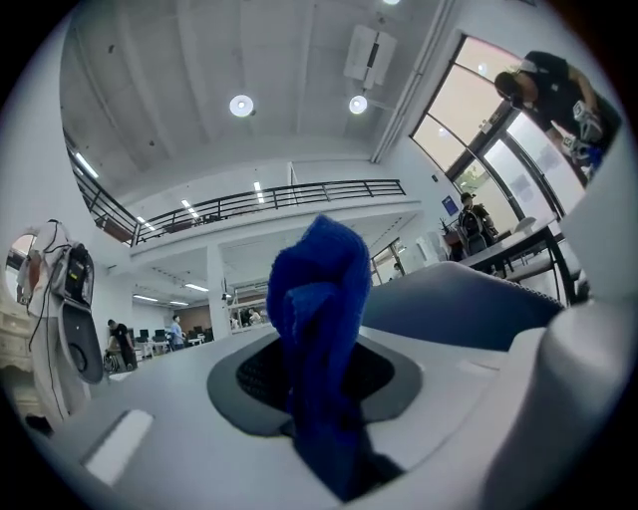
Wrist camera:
- If I'm looking through this camera, how far away is the railed mezzanine seen at column 300, row 193?
- Maybe 3.73 meters.
- If I'm looking through this camera, how far away is the spot at pixel column 196, row 160?
- Maybe 3.44 meters.
- If I'm looking through this camera, how far away is the spot at pixel column 440, row 186?
- Maybe 3.08 meters.
- If I'm looking through this camera, how far away is the spot at pixel column 296, row 176?
- Maybe 3.99 meters.
